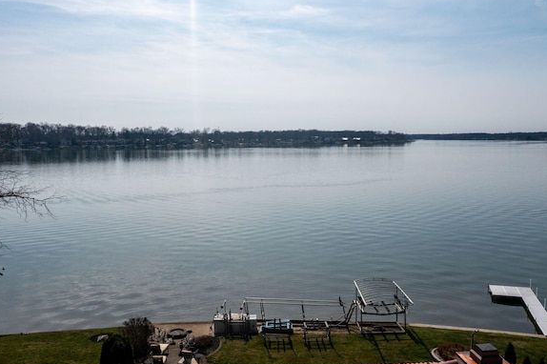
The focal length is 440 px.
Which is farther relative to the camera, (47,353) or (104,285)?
(104,285)

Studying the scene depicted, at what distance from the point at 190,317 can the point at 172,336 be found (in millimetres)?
7364

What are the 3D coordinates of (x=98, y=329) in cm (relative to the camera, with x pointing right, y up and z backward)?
(-1220, -1029, -3093)

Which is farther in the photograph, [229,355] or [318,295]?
[318,295]

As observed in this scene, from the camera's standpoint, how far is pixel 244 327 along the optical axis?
2913 cm

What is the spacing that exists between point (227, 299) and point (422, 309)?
1669 cm

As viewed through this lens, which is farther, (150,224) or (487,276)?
(150,224)

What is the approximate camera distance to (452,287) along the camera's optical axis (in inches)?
1613

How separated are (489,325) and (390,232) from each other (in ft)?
84.2

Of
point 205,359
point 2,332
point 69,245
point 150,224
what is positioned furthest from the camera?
point 150,224

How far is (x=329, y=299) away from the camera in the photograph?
3819cm

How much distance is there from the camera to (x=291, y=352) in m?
26.1

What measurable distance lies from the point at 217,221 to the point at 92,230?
18.3 m

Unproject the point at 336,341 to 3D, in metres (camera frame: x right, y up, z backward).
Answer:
(4.02, -10.11, -27.66)

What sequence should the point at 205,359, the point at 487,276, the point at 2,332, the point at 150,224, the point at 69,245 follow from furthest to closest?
the point at 150,224 > the point at 69,245 > the point at 487,276 > the point at 2,332 > the point at 205,359

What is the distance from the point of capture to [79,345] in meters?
28.2

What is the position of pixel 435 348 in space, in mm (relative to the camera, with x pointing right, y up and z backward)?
(9756, -10040, -26239)

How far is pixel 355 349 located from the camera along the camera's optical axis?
86.7ft

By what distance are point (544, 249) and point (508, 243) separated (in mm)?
3893

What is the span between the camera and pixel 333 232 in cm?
5949

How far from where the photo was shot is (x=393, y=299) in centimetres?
3631

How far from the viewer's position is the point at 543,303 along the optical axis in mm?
37091

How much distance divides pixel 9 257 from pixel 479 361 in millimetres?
54507
